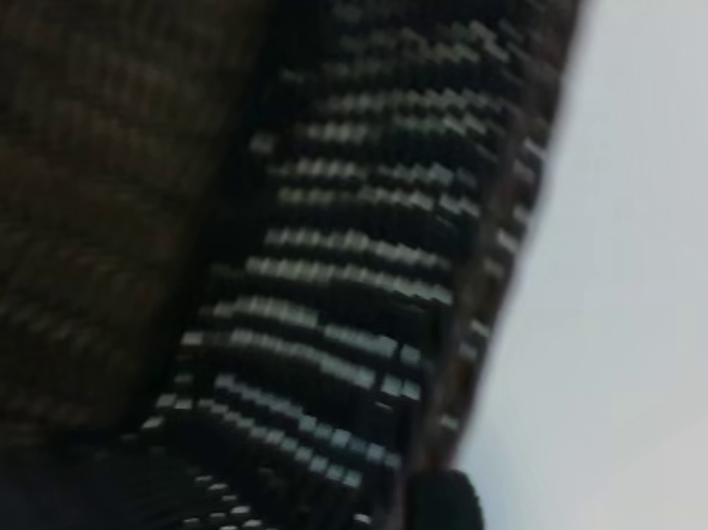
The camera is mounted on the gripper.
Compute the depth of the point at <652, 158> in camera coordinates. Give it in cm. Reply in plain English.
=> The depth is 29.8 centimeters.
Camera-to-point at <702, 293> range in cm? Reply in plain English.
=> Somewhere near 31.0 centimeters.
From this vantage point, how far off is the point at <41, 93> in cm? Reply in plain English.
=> Roughly 19.4 centimeters from the viewpoint.
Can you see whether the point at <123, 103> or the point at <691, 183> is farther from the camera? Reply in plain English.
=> The farther one is the point at <691, 183>.
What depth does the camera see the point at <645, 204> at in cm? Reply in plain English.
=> It's roughly 29.7 centimeters from the lens.
